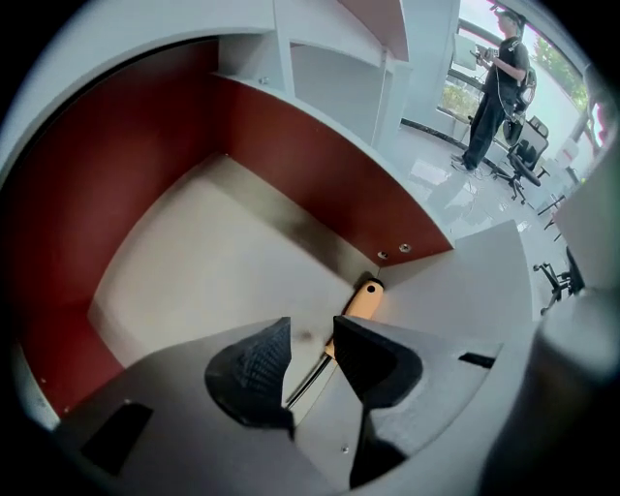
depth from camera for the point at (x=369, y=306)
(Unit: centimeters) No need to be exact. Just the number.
15
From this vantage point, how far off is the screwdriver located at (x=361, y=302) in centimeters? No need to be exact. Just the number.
15
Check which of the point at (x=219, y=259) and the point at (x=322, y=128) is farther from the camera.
point at (x=219, y=259)
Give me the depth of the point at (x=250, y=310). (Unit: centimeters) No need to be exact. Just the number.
13
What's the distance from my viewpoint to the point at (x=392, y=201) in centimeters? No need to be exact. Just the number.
11
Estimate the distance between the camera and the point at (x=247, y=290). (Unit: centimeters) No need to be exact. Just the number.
13
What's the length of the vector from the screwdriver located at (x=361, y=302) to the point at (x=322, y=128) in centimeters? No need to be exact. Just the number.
17
